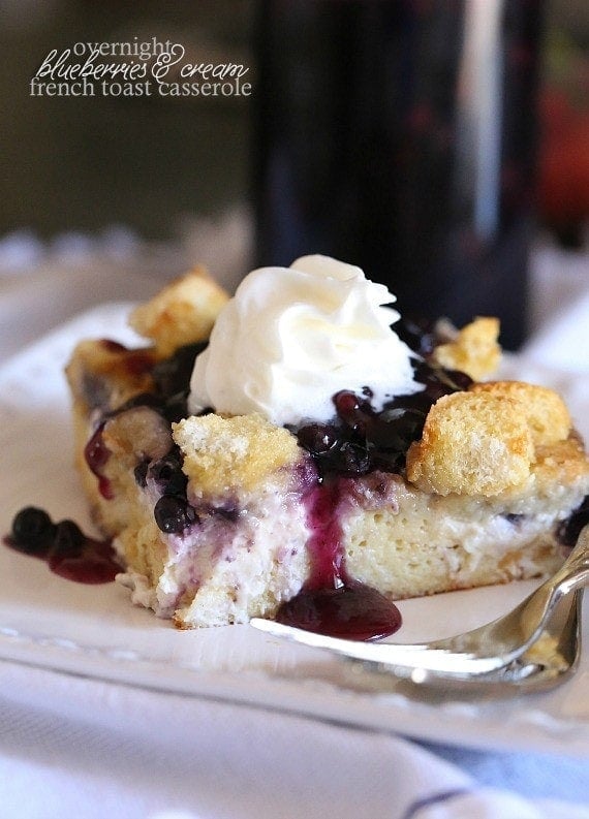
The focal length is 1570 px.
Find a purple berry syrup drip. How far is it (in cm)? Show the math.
Position in the image: (334, 584)
Edge pixels: (313, 489), (350, 637)
Size in the image = sqrt((350 - 313)**2 + (637 - 489)**2) = 153 px
Real size ~ 3.0 cm
Distance from the camera = focal length * real size / size in the image = 1570 * 3.0 / 153 = 30.8 cm
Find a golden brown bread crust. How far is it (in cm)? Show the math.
Position in the image: (496, 443)
Edge pixels: (407, 453), (577, 435)
Size in the image = sqrt((577 - 407)**2 + (453 - 435)**2) = 171 px
Real size ~ 3.4 cm
Distance from the camera = focal length * real size / size in the image = 1570 * 3.4 / 171 = 31.2 cm
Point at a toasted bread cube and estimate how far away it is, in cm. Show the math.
Position in the image: (180, 312)
Edge pixels: (144, 336), (219, 286)
Size in the image = sqrt((219 - 144)**2 + (336 - 286)**2) = 90 px
Real size ~ 2.1 cm
Distance from the camera = focal length * real size / size in the image = 1570 * 2.1 / 90 = 36.6 cm
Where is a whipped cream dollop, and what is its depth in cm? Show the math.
Position in the image: (302, 344)
Edge pixels: (192, 373), (399, 317)
Size in the image = sqrt((399 - 192)**2 + (373 - 317)**2) = 214 px
Real size ~ 4.4 cm
Distance from the camera = focal length * real size / size in the image = 1570 * 4.4 / 214 = 32.3 cm
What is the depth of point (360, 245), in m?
0.46
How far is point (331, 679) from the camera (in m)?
0.28
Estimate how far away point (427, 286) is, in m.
0.47
